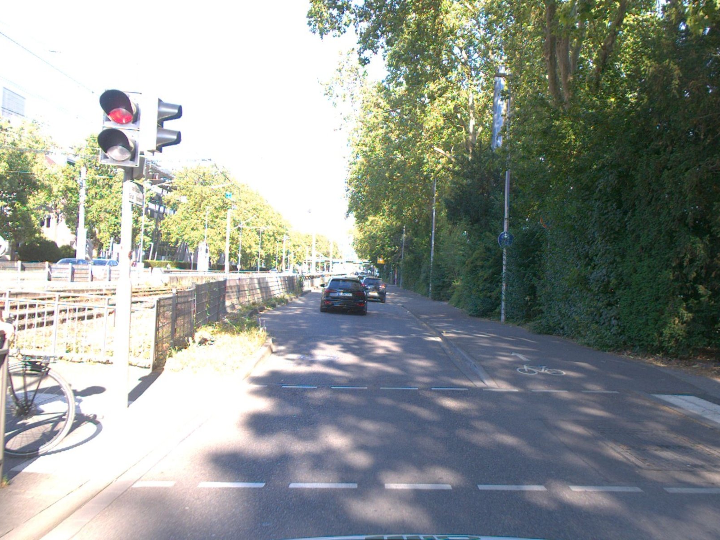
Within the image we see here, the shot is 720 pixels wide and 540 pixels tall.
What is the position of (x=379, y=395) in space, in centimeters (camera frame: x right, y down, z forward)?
(25, 154, 936)

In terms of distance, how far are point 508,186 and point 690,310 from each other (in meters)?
14.2

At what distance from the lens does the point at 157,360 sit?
34.5 ft

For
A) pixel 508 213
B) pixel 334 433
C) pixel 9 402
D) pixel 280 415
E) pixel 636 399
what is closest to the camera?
pixel 9 402

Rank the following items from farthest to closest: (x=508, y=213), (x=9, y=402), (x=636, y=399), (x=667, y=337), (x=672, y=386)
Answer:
(x=508, y=213) > (x=667, y=337) > (x=672, y=386) > (x=636, y=399) > (x=9, y=402)

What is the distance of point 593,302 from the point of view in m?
15.6

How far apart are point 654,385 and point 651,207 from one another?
4.72 metres

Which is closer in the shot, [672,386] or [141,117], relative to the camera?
[141,117]

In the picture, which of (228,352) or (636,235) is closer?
(228,352)

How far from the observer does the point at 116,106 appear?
7562mm

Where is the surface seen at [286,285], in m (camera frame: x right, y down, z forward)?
(-4.07, 0.84, 40.60)

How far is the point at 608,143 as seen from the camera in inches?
611

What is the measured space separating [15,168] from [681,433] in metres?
69.4

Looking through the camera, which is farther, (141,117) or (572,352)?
(572,352)

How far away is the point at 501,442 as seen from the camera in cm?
671

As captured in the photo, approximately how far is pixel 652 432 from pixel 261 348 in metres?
7.68

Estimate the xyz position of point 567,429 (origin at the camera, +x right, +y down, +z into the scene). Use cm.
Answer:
(213, 156, 742)

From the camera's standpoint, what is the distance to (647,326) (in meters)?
13.5

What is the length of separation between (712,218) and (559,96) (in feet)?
23.3

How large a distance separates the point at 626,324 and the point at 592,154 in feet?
16.4

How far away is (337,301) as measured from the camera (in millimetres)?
27824

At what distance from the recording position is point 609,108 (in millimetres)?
15264

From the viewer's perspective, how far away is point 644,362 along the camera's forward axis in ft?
41.8
